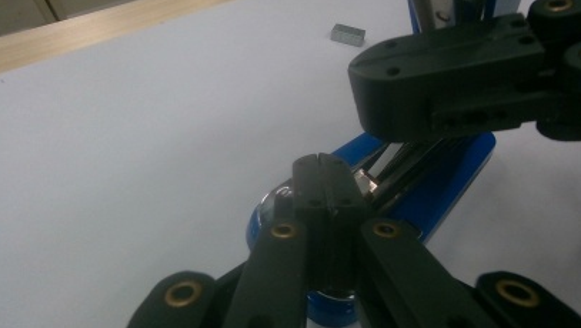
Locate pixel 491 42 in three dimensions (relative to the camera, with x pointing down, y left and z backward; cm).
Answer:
(-2.7, -4.4, -6.8)

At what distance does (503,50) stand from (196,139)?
139mm

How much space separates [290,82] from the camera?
20.1cm

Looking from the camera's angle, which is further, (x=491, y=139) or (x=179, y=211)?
(x=491, y=139)

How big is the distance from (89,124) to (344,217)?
16.5 centimetres

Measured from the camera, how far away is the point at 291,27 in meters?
0.246

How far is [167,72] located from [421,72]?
0.178 m

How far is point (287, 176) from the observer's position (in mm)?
153

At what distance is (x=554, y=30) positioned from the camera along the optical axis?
70 millimetres

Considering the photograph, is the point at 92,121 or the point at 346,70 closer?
the point at 92,121

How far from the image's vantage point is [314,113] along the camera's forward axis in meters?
0.183

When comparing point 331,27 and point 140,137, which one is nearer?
point 140,137

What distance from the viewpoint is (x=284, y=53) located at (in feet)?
0.729

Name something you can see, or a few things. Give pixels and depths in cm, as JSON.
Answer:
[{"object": "small grey block", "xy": [349, 34], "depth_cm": 23.1}]

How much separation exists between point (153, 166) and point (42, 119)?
0.077 meters

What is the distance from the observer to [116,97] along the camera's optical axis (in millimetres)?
184

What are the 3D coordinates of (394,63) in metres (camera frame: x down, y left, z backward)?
(-0.024, -0.025, -0.074)

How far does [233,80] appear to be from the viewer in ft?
0.655
